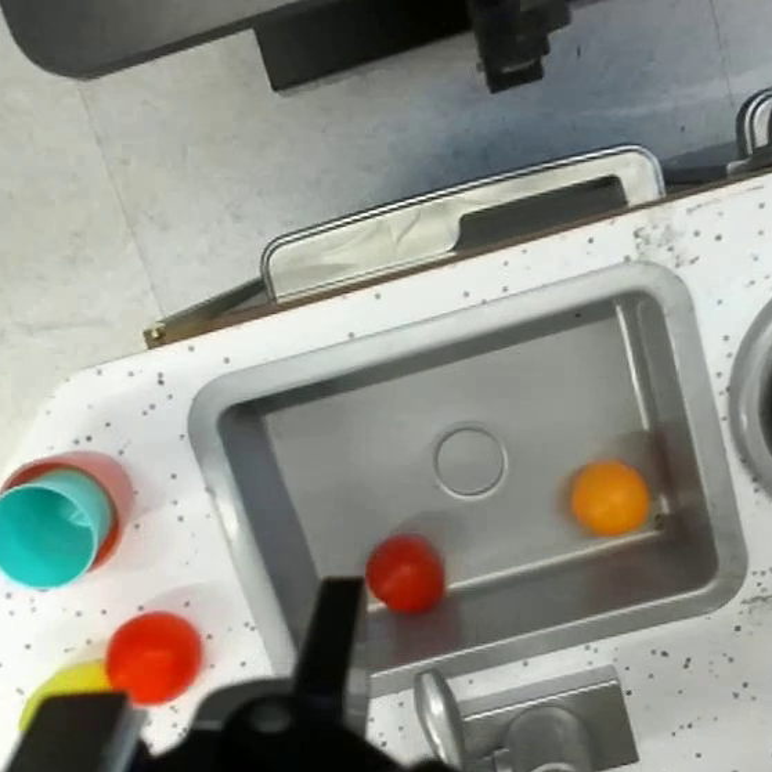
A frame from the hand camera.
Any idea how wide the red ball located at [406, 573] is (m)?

approximately 0.044 metres

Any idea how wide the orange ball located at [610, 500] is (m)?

approximately 0.045 metres

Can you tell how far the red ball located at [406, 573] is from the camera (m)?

approximately 0.559 metres

